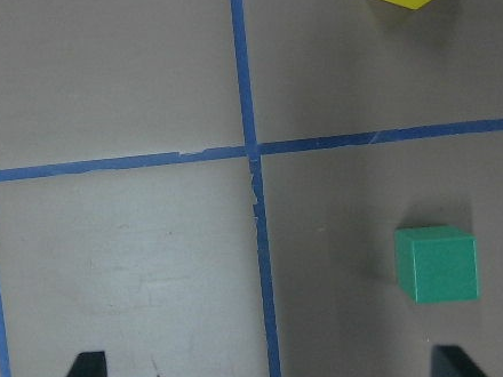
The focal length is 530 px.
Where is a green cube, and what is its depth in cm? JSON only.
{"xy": [434, 256], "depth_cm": 40.6}
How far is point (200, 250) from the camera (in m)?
0.464
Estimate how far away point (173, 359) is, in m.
0.473
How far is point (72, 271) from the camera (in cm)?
47.1
